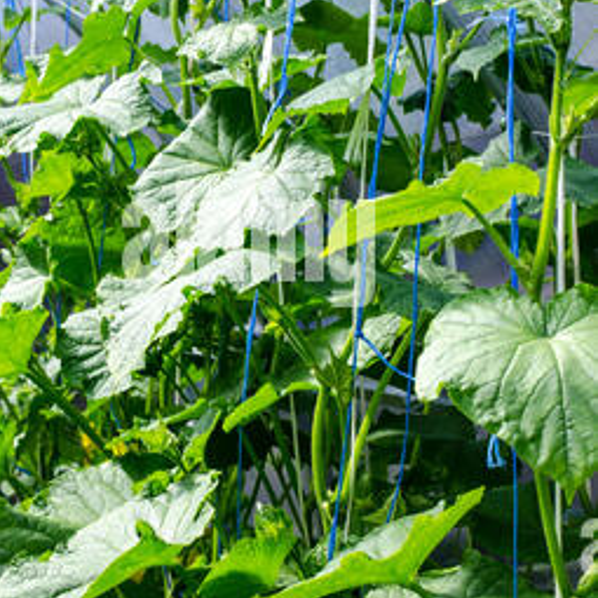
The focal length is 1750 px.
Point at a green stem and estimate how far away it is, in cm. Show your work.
Location: (549, 177)
Edge pixels: (538, 299), (563, 50)
Apparent span = √((563 − 538)² + (299 − 50)²) = 250 px
Physical span ≈ 22.5 cm
Depth = focal length × physical span ÷ apparent span = 1750 × 22.5 ÷ 250 = 157.5 cm
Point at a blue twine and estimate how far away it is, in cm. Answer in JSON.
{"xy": [423, 144], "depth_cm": 187.5}
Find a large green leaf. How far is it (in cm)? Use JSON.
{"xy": [350, 573], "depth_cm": 151.6}
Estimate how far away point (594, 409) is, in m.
1.45
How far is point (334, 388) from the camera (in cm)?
184.1
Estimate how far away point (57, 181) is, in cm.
225.8
